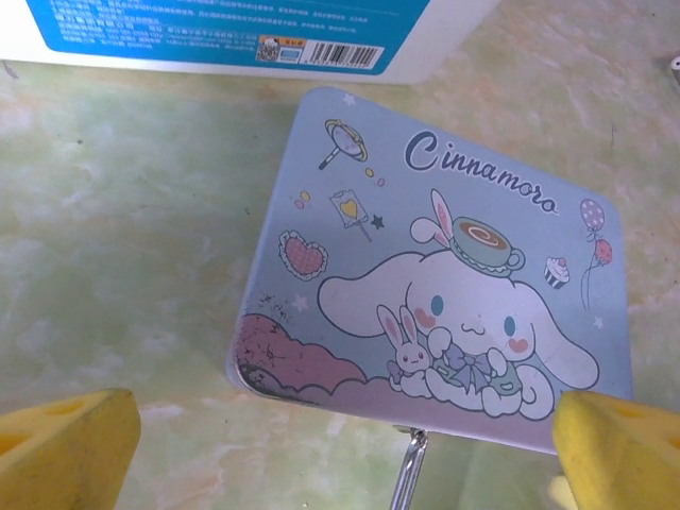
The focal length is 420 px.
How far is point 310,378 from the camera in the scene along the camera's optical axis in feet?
0.458

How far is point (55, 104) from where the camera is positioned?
212 millimetres

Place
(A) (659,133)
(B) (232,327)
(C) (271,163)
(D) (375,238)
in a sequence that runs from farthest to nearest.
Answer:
(A) (659,133), (C) (271,163), (B) (232,327), (D) (375,238)

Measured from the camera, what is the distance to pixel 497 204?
191 millimetres

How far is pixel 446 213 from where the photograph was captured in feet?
0.589

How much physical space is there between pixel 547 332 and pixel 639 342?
0.573 feet

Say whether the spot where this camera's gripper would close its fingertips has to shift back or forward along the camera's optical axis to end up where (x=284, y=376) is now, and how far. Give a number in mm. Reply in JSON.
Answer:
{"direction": "forward", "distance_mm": 42}

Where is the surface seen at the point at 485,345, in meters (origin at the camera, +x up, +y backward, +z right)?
(-0.037, -0.167, 0.058)

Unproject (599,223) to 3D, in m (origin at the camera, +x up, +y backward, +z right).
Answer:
(0.016, -0.209, 0.131)

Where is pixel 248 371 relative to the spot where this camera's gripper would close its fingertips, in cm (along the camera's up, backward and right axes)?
(-0.8, -3.8, -3.1)

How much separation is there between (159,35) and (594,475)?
0.237m

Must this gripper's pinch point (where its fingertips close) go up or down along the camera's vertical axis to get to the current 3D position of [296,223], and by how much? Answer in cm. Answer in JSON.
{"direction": "up", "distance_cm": 4.1}

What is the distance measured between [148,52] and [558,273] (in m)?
0.229

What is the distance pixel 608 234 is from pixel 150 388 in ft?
0.767

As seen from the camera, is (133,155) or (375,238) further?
(133,155)

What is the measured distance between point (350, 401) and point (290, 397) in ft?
0.068

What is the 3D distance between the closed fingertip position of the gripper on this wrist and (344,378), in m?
0.050

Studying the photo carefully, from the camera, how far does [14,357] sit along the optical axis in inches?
6.90

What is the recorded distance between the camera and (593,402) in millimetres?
82

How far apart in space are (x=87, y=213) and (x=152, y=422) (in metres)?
0.104

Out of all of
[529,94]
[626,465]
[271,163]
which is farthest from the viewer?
[529,94]

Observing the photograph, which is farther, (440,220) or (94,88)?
(94,88)

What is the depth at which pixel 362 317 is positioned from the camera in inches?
6.03

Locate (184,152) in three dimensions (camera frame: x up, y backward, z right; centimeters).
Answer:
(5.6, -22.7, -8.5)

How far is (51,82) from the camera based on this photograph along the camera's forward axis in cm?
21.5

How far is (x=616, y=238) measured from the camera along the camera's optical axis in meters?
0.210

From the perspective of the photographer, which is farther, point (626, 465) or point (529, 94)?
point (529, 94)
